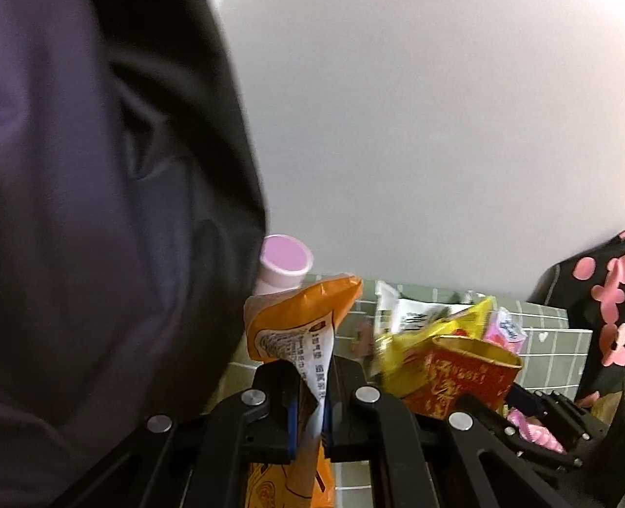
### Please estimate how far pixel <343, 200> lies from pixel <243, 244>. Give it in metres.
Looks like 0.109m.

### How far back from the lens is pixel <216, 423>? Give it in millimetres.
Approximately 65mm.

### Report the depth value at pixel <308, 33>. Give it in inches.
Approximately 7.3in.

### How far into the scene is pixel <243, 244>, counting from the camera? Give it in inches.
Its depth is about 8.8in.

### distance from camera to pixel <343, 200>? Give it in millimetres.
281mm.

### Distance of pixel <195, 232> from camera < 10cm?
No.

